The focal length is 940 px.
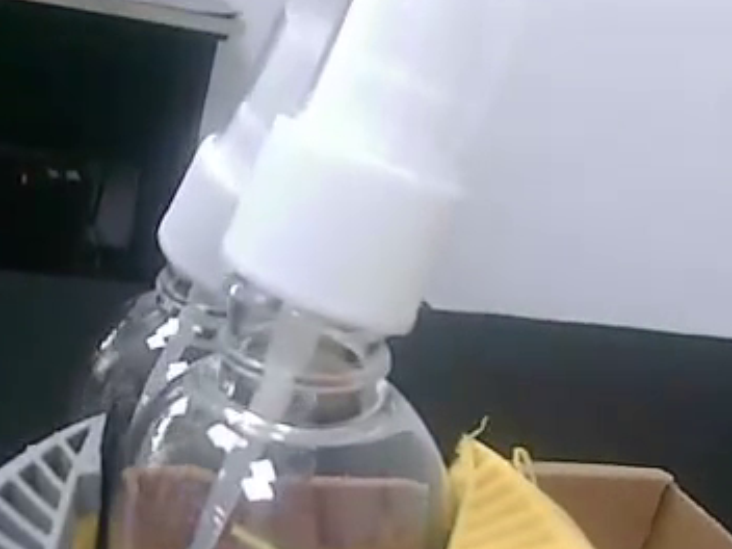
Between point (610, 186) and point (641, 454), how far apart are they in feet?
2.437

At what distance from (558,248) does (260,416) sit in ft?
3.554

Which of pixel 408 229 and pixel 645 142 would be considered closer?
pixel 408 229

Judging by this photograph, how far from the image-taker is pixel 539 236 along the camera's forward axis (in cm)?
118.6

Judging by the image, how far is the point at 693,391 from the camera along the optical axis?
474 mm

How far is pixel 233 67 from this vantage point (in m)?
1.680

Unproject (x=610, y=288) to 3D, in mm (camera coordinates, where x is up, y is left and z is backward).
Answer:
(-14, -265, -1094)

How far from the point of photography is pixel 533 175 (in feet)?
3.950

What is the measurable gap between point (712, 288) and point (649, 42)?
27.7 cm

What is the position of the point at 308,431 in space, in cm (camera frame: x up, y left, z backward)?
(-1.7, 0.6, -10.5)

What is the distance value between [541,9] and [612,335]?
0.790 m

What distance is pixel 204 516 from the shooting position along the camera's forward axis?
10.4 cm

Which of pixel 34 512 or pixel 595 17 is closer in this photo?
pixel 34 512

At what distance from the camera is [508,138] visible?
1244mm

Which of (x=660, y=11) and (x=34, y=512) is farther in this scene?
(x=660, y=11)

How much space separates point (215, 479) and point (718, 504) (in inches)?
12.55

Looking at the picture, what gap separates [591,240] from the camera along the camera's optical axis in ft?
3.672

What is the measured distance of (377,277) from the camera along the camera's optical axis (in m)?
0.100

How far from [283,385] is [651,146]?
1.015m

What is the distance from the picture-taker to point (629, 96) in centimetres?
108.9

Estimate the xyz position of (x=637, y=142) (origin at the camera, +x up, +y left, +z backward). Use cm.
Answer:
(14.3, -28.9, -107.7)
